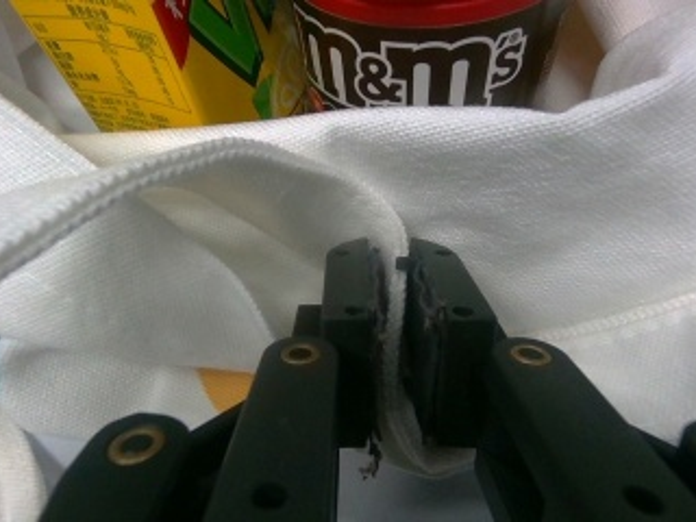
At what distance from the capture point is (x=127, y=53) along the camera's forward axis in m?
0.10

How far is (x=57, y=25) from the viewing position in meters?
0.10

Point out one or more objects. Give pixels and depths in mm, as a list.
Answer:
- white cloth bag [642, 196]: 98 mm

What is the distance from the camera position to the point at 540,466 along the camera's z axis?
5.2 cm

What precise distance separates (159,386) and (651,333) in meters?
0.11

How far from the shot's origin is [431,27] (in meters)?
0.09

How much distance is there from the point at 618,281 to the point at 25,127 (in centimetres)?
12.2

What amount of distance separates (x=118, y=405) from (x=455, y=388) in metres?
0.07

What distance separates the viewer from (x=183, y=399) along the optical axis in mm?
102

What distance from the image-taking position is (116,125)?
0.12m

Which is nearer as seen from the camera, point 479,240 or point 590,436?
point 590,436

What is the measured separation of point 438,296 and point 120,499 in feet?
0.16

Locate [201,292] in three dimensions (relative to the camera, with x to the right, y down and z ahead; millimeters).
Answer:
(-31, 7, 100)

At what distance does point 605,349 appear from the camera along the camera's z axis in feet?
0.34

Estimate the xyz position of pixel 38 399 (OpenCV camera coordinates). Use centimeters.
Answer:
(-7.1, 3.2, 10.7)

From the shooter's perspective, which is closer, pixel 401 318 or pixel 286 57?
pixel 401 318

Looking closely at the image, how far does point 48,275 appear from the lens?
0.273 feet

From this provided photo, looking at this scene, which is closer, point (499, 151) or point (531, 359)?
point (531, 359)
